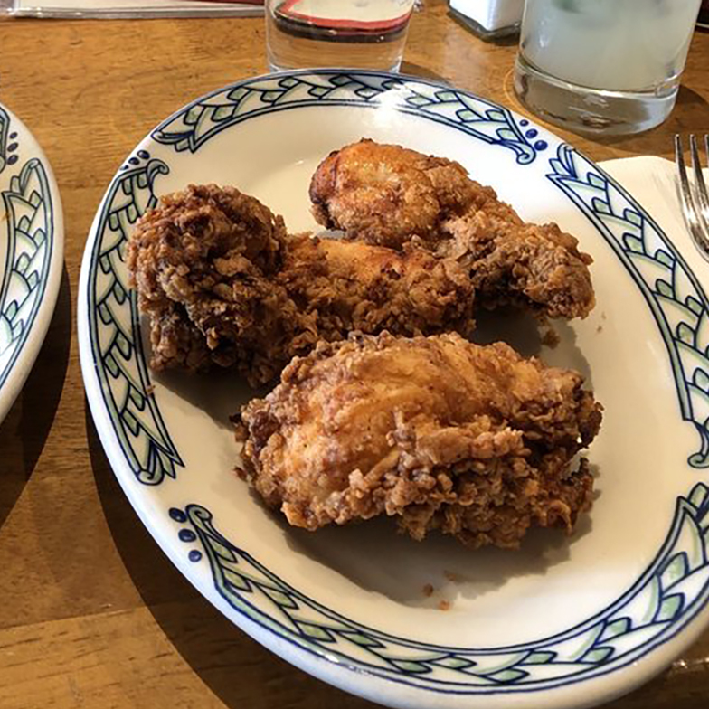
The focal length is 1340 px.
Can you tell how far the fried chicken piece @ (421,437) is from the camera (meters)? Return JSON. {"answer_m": 0.391}
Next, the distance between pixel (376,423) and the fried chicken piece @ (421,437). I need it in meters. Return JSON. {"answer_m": 0.015}
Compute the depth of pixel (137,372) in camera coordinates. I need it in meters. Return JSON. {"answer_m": 0.445}
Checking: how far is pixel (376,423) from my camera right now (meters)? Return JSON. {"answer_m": 0.398}
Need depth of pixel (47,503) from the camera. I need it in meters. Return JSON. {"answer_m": 0.450}
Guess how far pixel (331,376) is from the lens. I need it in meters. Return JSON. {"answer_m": 0.409}
